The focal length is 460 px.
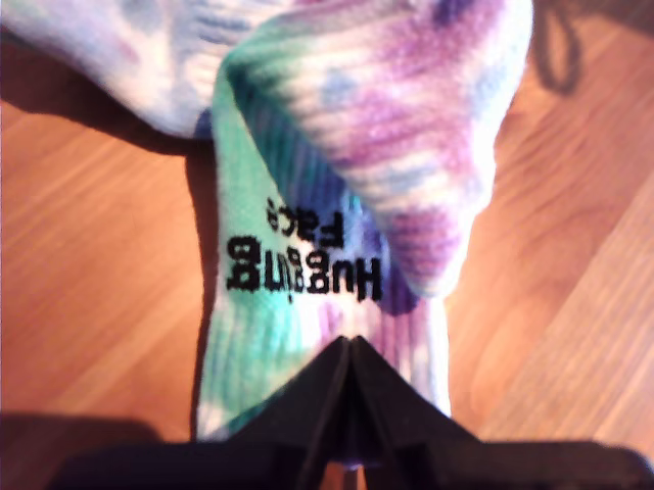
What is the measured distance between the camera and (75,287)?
0.112 meters

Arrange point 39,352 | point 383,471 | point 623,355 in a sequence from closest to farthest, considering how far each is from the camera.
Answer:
point 383,471 → point 39,352 → point 623,355

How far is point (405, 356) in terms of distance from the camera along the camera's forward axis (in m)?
0.123

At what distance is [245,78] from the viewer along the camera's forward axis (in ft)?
0.356

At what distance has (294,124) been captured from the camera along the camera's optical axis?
0.354 ft

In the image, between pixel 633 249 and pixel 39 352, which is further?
pixel 633 249

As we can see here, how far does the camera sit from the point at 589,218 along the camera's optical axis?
152 millimetres

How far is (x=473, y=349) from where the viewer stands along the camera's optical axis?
135 mm

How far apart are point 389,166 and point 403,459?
0.058m

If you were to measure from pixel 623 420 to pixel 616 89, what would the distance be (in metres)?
0.111

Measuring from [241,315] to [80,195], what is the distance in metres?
0.050

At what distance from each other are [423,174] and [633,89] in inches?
4.49

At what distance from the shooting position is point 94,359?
0.111 m

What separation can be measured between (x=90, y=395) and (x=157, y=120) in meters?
0.070

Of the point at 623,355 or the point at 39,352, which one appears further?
the point at 623,355

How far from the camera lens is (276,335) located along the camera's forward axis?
0.379 ft

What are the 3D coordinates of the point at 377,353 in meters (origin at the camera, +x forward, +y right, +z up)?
(0.117, 0.010, -0.025)

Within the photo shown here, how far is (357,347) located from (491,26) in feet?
0.273

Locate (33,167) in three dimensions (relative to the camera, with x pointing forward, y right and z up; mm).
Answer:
(113, -74, 21)

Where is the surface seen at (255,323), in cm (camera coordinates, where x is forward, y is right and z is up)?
(11.5, -2.1, -1.7)

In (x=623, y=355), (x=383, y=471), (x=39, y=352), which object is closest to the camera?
(x=383, y=471)

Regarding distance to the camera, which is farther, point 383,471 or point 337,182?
point 337,182

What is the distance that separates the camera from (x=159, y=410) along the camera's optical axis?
4.45 inches
